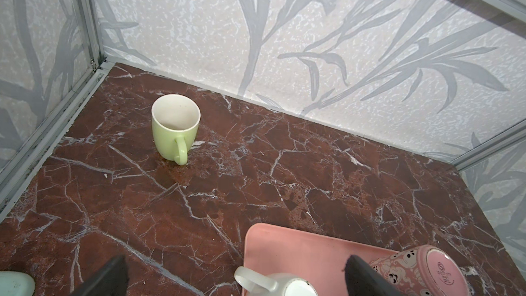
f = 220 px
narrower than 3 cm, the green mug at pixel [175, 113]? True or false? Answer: False.
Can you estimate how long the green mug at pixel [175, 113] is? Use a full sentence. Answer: In real life, the green mug at pixel [175, 113] is about 11.2 cm long.
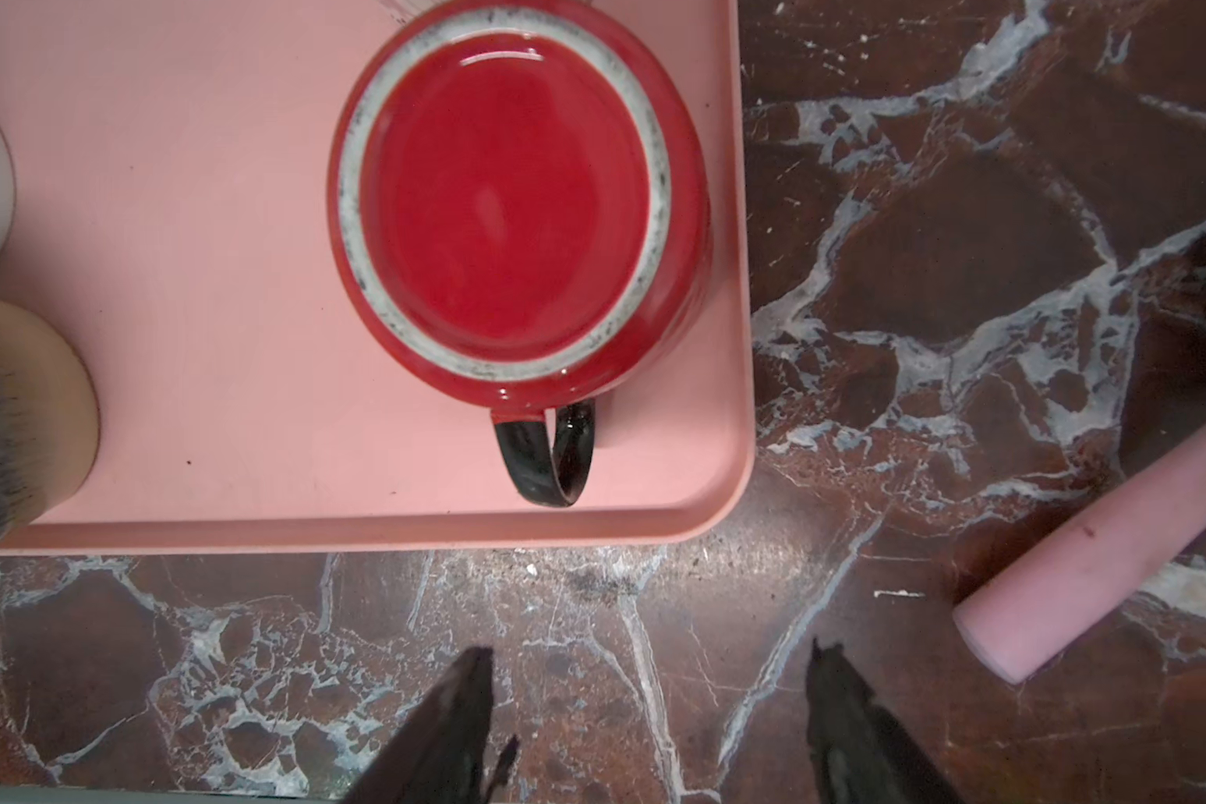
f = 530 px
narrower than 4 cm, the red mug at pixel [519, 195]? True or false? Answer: False.
